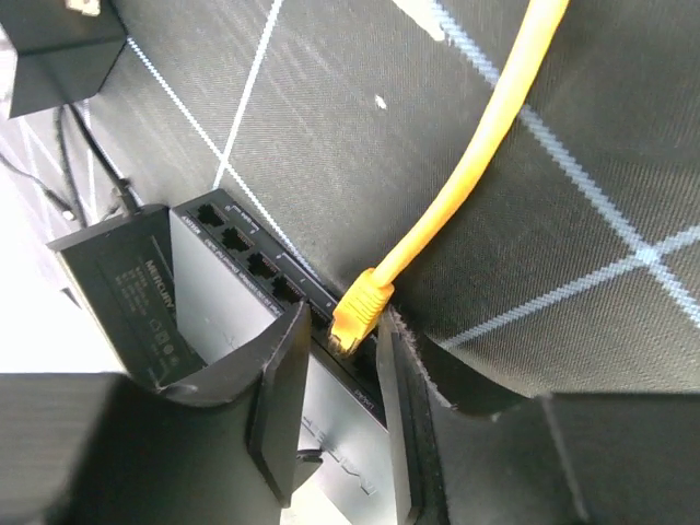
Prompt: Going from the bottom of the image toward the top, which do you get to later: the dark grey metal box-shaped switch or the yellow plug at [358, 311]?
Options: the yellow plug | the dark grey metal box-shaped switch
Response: the dark grey metal box-shaped switch

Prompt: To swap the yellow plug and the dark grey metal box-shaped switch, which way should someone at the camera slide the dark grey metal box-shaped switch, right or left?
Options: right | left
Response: right

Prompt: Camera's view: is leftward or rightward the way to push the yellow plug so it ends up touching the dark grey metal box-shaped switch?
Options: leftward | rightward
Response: leftward

